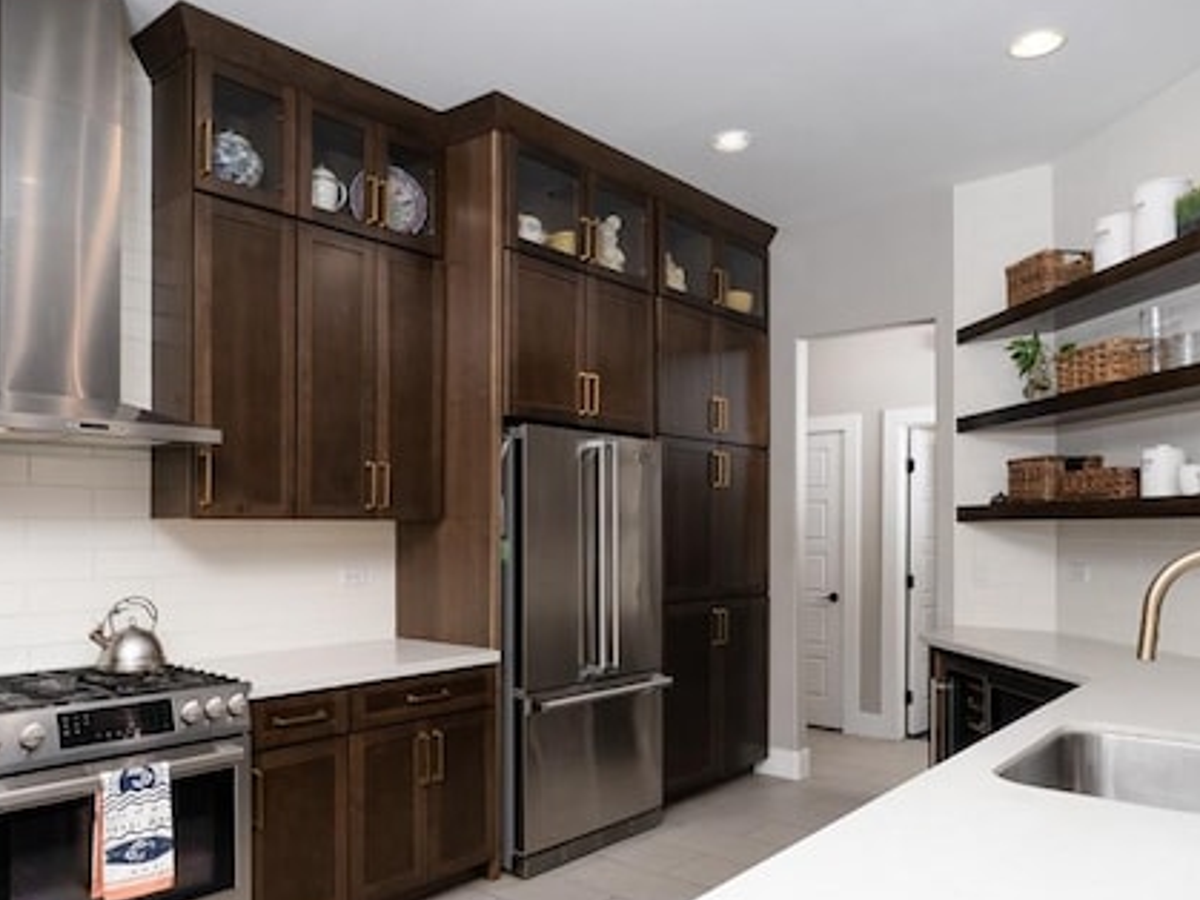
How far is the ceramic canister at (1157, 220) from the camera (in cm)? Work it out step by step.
Opposite edges: (1159, 177), (1158, 247)
Physical size ≈ 23.5 cm
Apparent size = sqrt((1159 - 1158)^2 + (247 - 177)^2) = 70 px
Focal length ≈ 930 px
Distance from the camera = focal length * physical size / apparent size = 930 * 23.5 / 70 = 312.2 cm
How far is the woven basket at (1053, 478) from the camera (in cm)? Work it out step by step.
Opposite edges: (1005, 464), (1103, 464)
Physical size ≈ 39.9 cm
Apparent size = 1103 - 1005 = 98 px
Distance from the camera = focal length * physical size / apparent size = 930 * 39.9 / 98 = 378.6 cm
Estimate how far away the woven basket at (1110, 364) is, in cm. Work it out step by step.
Opposite edges: (1054, 370), (1153, 353)
Physical size ≈ 36.9 cm
Apparent size = sqrt((1153 - 1054)^2 + (370 - 353)^2) = 100 px
Distance from the camera = focal length * physical size / apparent size = 930 * 36.9 / 100 = 343.2 cm
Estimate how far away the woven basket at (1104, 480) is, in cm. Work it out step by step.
Opposite edges: (1060, 483), (1138, 483)
Physical size ≈ 29.0 cm
Apparent size = 1138 - 1060 = 78 px
Distance from the camera = focal length * physical size / apparent size = 930 * 29.0 / 78 = 345.8 cm
